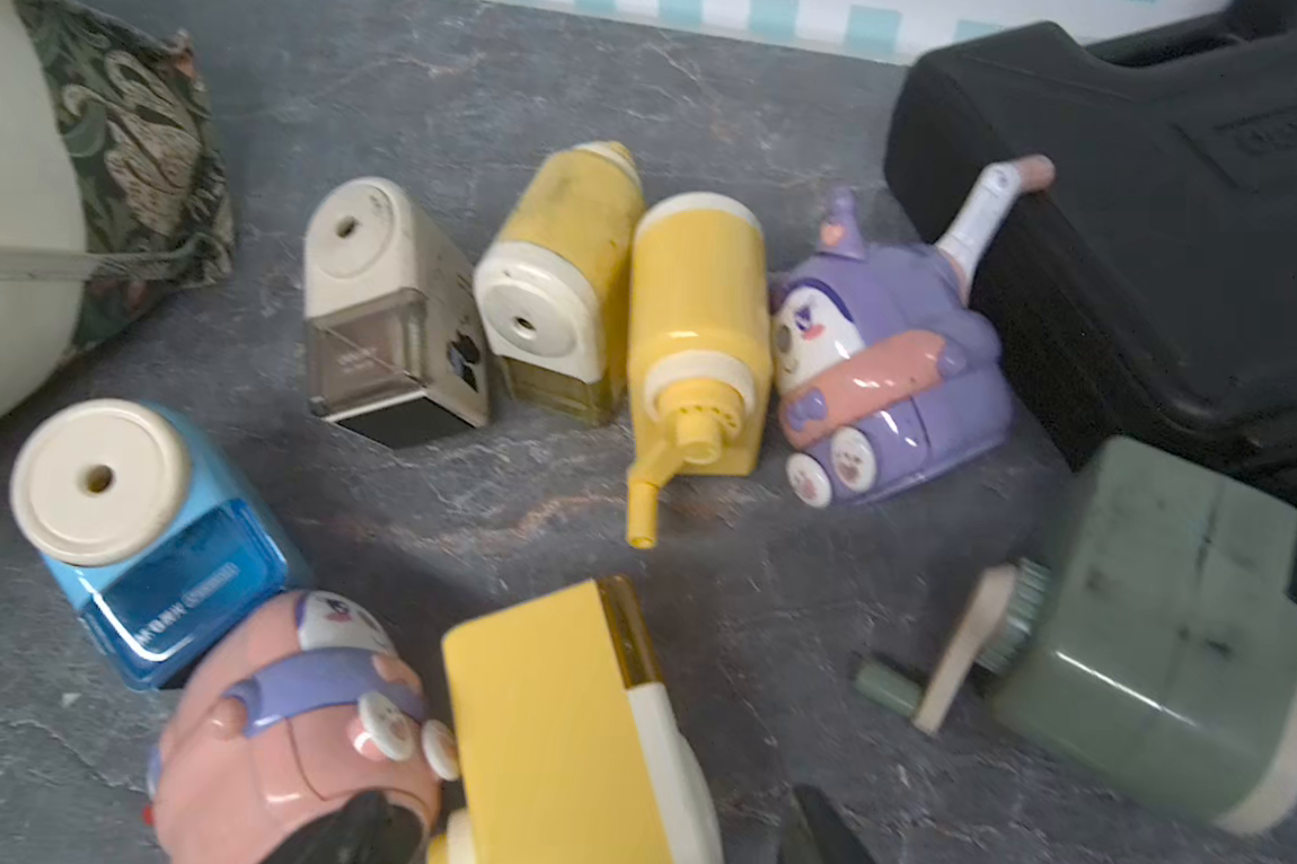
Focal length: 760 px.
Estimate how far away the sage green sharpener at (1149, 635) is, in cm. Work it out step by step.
Physical size ≈ 8.4 cm
Opposite edges: (1102, 778), (1204, 469)
Apparent size = √((1204 - 1102)² + (778 - 469)²) = 325 px
Depth = focal length × physical size / apparent size = 760 × 8.4 / 325 = 19.6 cm
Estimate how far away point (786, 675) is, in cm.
24.3
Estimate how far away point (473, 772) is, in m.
0.19
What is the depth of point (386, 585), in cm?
26.8
